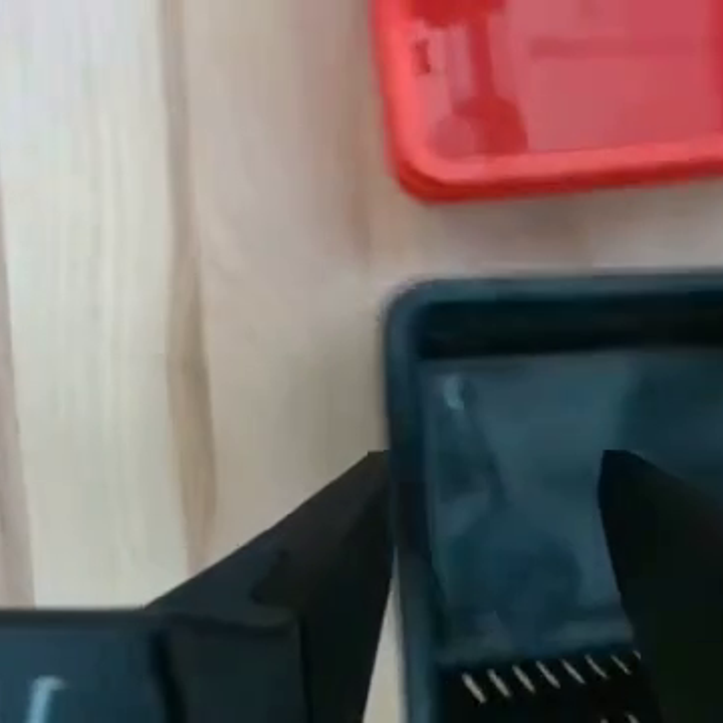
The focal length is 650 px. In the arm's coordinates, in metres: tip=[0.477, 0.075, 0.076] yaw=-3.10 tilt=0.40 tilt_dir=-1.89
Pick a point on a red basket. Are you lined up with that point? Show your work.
Red basket: at (555, 93)
Where the gripper would land: (436, 436)
Gap right in the picture: about 0.033 m
Gap up in the picture: about 0.096 m
Picture right, in the arm's axes = (cos(yaw), sin(yaw)) = (cos(-3.10), sin(-3.10)) = (-0.999, -0.042)
Picture up, in the arm's axes = (-sin(yaw), cos(yaw)) = (0.042, -0.999)
Move = gap right * picture right + gap up * picture up = 0.033 * (-0.999, -0.042) + 0.096 * (0.042, -0.999) = (-0.029, -0.097) m
New position = tip + move = (0.477, 0.075) + (-0.029, -0.097) = (0.448, -0.022) m
Length of the move = sqrt((-0.029)^2 + (-0.097)^2) = 0.101 m
Lined up (within 0.02 m)? 0.101 >= 0.02, so no
